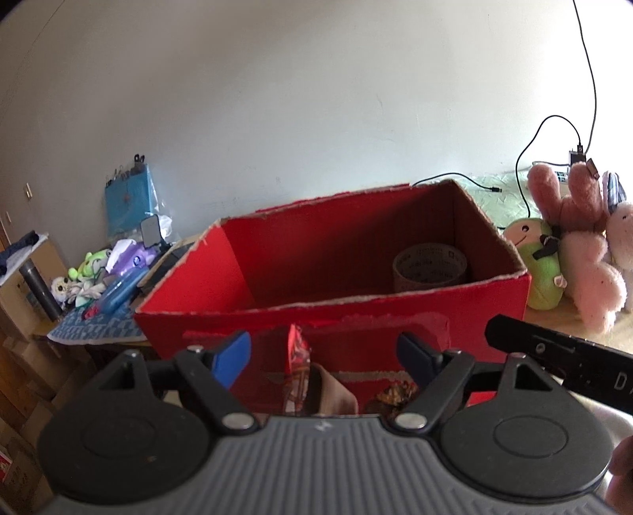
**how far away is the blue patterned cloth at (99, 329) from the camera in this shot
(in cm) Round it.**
Estimated at 48 cm.

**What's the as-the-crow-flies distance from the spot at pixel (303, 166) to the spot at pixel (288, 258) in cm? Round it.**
I get 41 cm.

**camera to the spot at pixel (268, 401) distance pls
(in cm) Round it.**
About 21 cm from the camera.

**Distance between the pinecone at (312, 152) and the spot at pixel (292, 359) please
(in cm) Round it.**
I don't see the pinecone anywhere in the frame.

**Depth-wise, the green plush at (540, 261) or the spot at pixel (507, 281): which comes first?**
It's the spot at pixel (507, 281).

